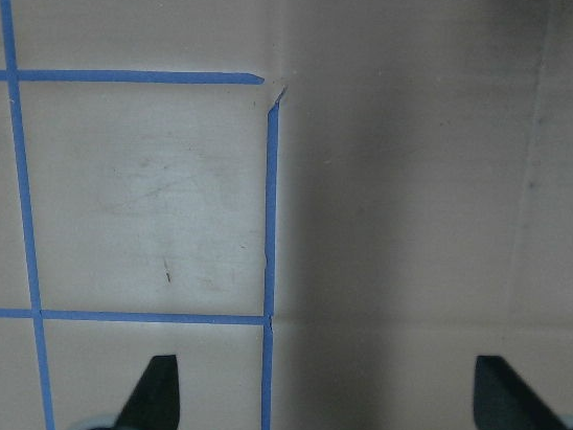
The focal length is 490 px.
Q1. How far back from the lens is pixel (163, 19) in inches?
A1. roughly 16.6 in

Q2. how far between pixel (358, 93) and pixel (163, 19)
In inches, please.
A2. roughly 7.2 in

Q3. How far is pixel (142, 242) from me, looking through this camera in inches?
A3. roughly 18.7 in

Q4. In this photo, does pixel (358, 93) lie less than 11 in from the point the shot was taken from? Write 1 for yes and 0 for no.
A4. 0

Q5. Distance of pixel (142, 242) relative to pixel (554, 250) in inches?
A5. roughly 15.7 in

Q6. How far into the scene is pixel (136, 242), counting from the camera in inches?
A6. roughly 18.7 in

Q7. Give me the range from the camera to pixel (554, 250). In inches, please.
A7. roughly 18.7 in

